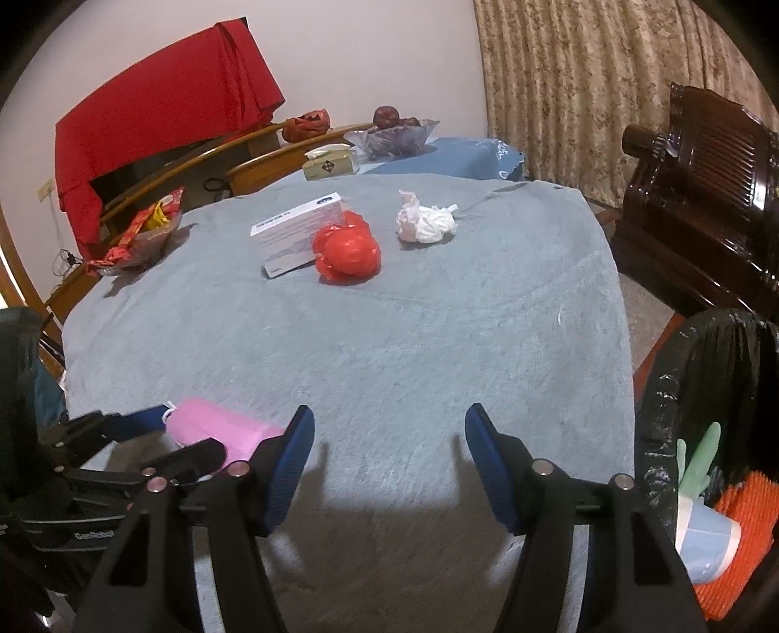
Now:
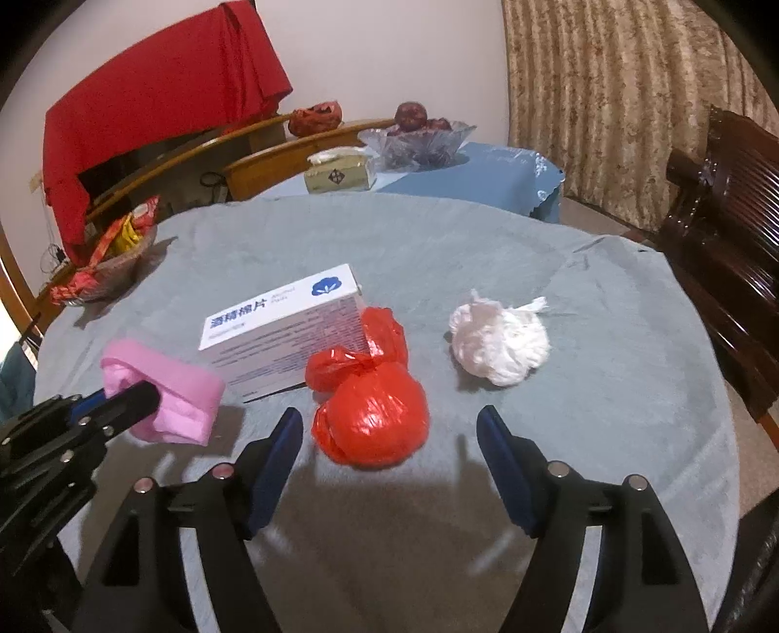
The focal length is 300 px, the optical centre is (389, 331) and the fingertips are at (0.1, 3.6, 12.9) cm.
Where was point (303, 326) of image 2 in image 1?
[311, 220]
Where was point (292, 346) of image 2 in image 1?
[305, 233]
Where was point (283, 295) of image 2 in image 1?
[300, 208]
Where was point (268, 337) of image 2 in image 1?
[291, 227]
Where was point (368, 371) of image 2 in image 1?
[347, 230]
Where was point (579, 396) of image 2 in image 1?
[480, 248]
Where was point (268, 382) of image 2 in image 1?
[289, 260]
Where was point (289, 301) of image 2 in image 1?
[303, 209]
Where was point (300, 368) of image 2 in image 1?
[309, 249]
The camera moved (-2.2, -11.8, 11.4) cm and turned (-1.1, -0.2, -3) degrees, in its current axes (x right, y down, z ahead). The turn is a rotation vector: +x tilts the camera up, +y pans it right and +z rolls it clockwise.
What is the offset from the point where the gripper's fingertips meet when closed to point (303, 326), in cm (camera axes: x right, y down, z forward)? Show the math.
Same point in image 1: (311, 220)
Lens distortion: too large to triangulate
Estimated depth ≈ 16.2 cm
Right of the camera ≈ -4.8 cm
Down from the camera ≈ -0.3 cm
Offset = (right, down, depth) − fingertips = (-4.8, -0.3, 16.2) − (0.1, 3.6, 12.9) = (-4.9, -3.9, 3.3) cm
Between the fingers? no
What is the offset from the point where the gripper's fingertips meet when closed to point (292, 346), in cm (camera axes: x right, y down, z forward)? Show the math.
Same point in image 1: (305, 233)
Lens distortion: too large to triangulate
Estimated depth ≈ 16.7 cm
Right of the camera ≈ -5.6 cm
Down from the camera ≈ 0.8 cm
Offset = (right, down, depth) − fingertips = (-5.6, 0.8, 16.7) − (0.1, 3.6, 12.9) = (-5.7, -2.8, 3.8) cm
Between the fingers? no
